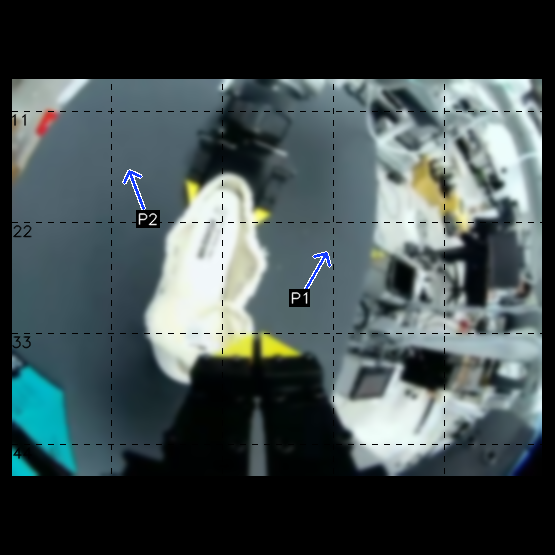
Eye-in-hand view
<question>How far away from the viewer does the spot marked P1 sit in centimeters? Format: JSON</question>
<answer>{"estimate_cm": 34}</answer>
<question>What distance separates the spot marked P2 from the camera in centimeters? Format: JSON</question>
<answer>{"estimate_cm": 23}</answer>
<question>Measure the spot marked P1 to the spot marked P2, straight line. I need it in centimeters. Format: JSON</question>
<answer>{"estimate_cm": 33}</answer>
